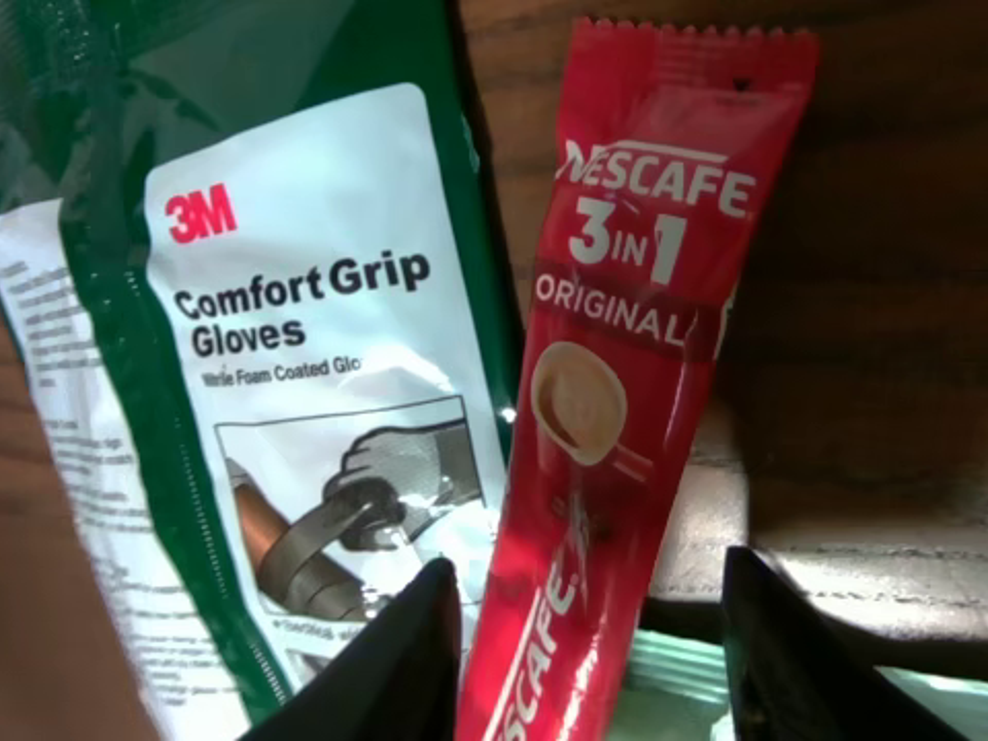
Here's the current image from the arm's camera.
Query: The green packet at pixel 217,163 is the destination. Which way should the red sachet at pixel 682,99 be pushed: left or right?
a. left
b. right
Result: a. left
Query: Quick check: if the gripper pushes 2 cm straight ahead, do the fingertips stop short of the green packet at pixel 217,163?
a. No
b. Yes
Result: b. Yes
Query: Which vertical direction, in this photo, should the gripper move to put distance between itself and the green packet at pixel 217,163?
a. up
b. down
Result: b. down
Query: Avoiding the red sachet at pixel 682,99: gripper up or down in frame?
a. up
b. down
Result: b. down
